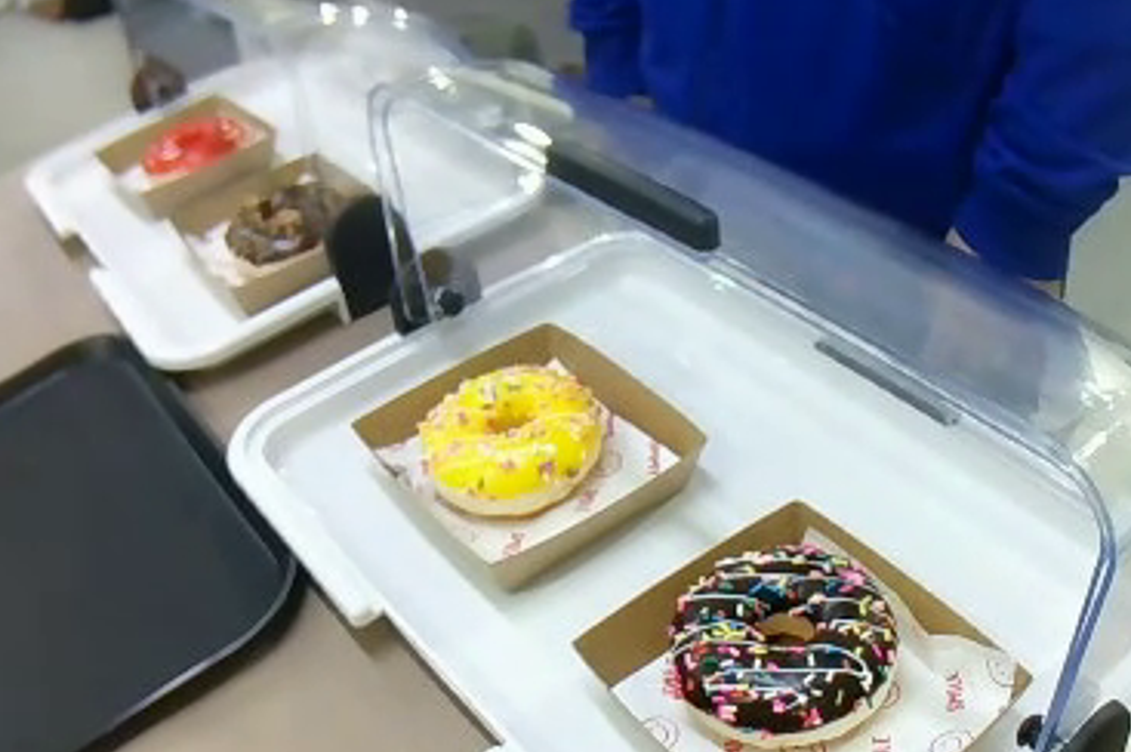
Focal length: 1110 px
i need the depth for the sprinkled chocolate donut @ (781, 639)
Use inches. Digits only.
17.4
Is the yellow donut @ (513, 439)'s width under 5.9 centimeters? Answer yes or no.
no
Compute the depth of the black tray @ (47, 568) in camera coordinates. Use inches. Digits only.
21.6
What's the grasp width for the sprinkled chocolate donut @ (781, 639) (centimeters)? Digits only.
9.0
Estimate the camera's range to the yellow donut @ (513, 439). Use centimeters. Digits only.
54.1
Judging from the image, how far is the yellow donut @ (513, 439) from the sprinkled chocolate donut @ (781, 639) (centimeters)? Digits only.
18.1
